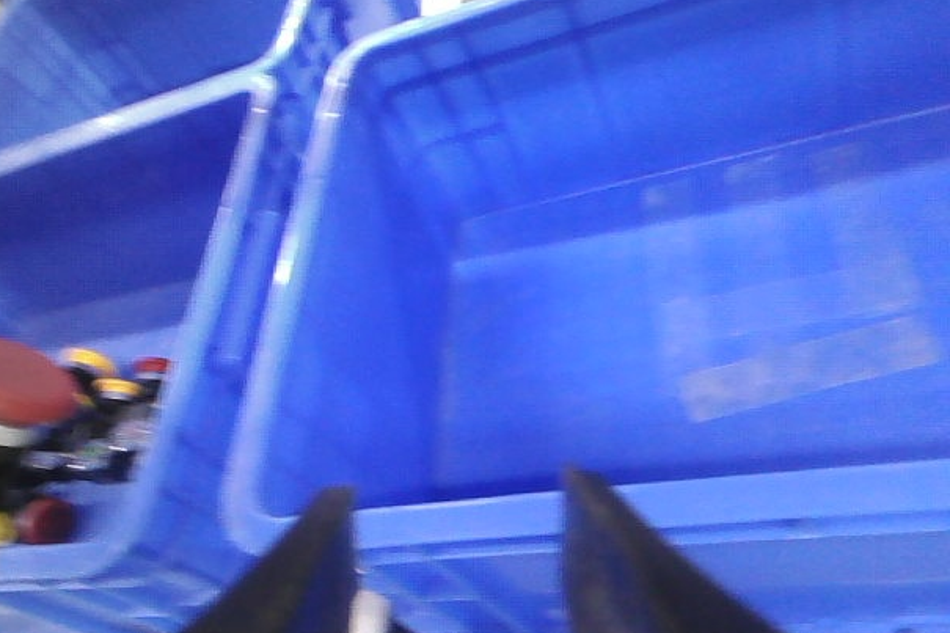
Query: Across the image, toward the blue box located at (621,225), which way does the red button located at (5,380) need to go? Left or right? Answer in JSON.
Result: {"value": "right"}
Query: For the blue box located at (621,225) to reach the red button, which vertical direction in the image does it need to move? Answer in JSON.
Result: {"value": "down"}
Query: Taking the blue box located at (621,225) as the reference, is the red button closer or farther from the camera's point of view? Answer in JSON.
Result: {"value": "closer"}
